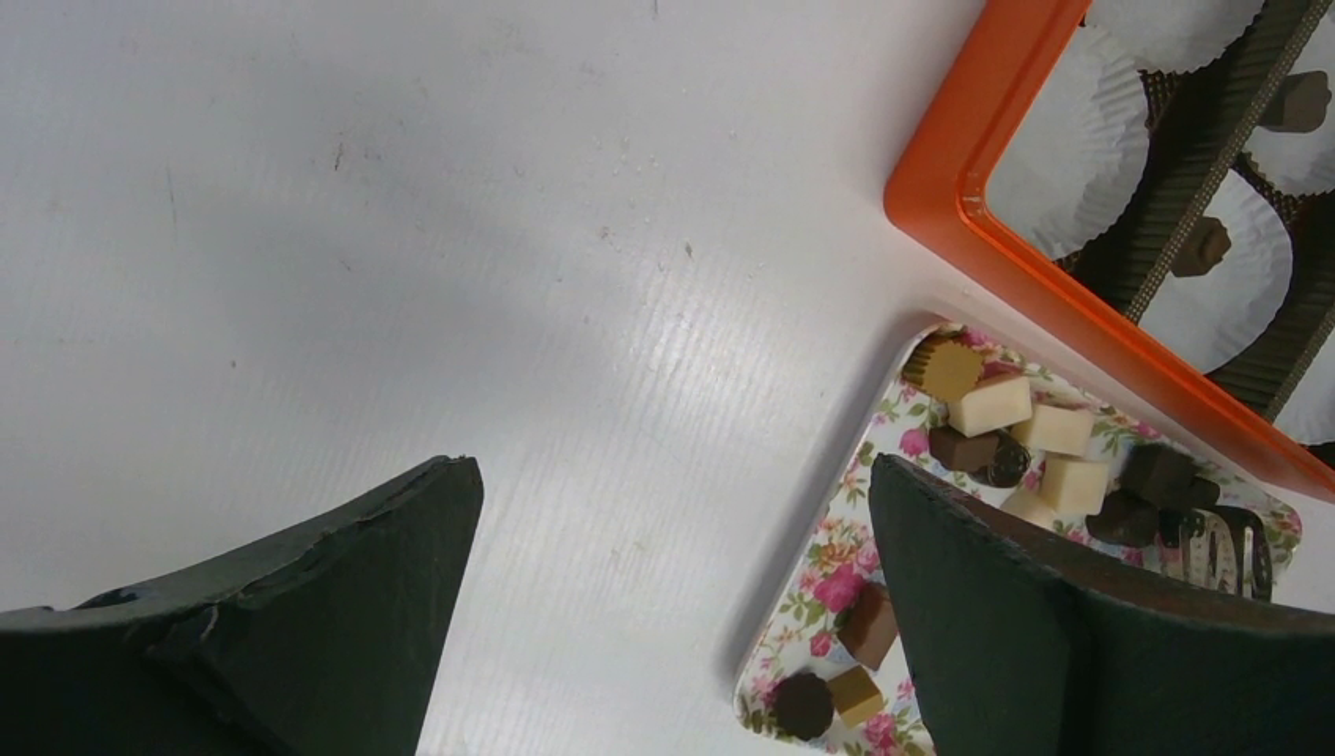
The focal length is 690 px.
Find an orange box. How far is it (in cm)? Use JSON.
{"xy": [1225, 429], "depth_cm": 31.9}
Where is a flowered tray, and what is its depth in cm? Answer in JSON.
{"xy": [798, 646], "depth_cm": 33.3}
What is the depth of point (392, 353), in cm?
26.0
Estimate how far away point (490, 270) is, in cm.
26.2
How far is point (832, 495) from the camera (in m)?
0.315
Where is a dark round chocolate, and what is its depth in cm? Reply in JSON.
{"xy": [803, 700], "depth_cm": 32.8}
